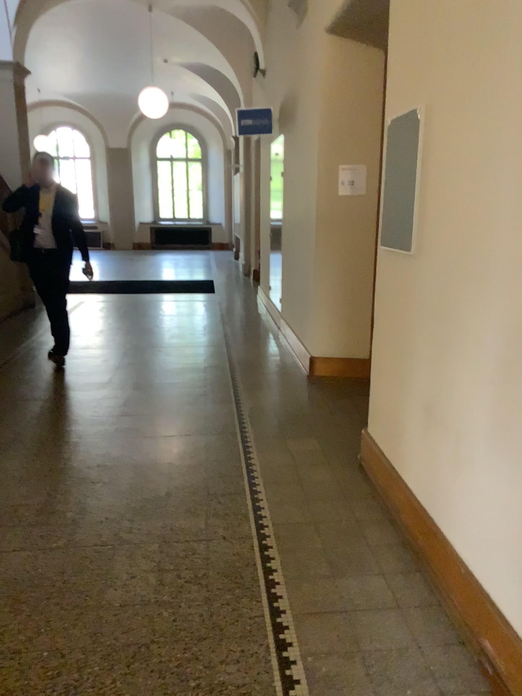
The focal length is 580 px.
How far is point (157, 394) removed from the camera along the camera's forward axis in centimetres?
446

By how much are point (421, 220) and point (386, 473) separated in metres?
1.23

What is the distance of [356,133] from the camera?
4.39 metres

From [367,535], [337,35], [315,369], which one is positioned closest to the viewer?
[367,535]

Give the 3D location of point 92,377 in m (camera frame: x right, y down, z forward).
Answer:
(-1.41, 0.32, 4.83)

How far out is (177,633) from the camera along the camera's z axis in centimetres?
198

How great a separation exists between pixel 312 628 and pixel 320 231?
319cm

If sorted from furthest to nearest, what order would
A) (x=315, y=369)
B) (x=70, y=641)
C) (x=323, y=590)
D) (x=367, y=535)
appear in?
(x=315, y=369) → (x=367, y=535) → (x=323, y=590) → (x=70, y=641)

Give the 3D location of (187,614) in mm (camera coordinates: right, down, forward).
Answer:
(-260, 984, 2066)

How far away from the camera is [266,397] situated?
4402 mm

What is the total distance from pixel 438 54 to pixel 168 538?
225 centimetres

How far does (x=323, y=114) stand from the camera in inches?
172

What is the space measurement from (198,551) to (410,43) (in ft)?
7.72

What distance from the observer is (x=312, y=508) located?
280cm

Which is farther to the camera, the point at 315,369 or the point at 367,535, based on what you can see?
the point at 315,369

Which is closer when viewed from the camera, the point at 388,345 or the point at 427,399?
the point at 427,399

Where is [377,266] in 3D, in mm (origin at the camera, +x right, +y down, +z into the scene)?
(621, -389, 3025)

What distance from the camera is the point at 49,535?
2557 millimetres

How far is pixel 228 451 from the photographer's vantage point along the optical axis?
11.3ft

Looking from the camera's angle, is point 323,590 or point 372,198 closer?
point 323,590

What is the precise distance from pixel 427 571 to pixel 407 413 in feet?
2.16

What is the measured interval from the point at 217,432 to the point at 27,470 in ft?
3.80

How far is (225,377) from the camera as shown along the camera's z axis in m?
4.87
